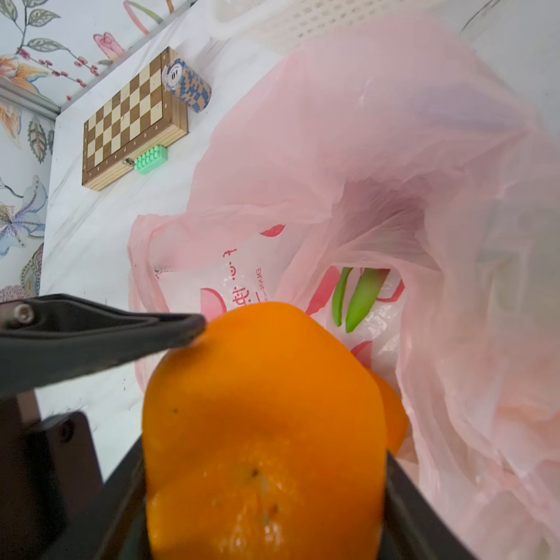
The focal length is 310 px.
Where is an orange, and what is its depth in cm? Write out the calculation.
Position in the image: (263, 436)
Endpoints: (142, 431), (386, 431)
Size in pixels = 386 − 142 = 244 px
Physical size ≈ 5.9 cm
Depth = focal length × physical size ÷ size in pixels = 310 × 5.9 ÷ 244 = 7.5 cm
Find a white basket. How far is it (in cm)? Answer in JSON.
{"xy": [279, 22], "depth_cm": 26.4}
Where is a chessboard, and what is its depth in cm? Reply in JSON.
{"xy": [139, 121], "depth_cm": 47.1}
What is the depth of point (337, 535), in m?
0.06
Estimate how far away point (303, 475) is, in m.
0.07
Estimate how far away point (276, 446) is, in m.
0.07
